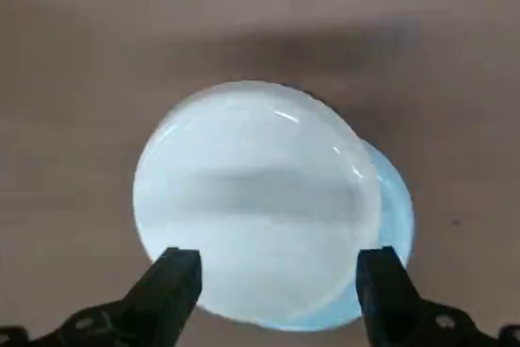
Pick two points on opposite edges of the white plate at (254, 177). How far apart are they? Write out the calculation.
Real span ≈ 17.0 cm
Opposite edges: (168, 115), (347, 283)
Apparent span = √((347 − 168)² + (283 − 115)²) = 245 px
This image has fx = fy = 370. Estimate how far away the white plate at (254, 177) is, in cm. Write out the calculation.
Depth = focal length × real span / apparent span = 370 × 17.0 / 245 = 25.7 cm
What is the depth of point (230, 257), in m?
0.25
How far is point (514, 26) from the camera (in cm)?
24.5
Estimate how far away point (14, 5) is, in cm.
24.6
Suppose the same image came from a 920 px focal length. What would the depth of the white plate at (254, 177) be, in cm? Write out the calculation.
Depth = focal length × real span / apparent span = 920 × 17.0 / 245 = 63.8 cm
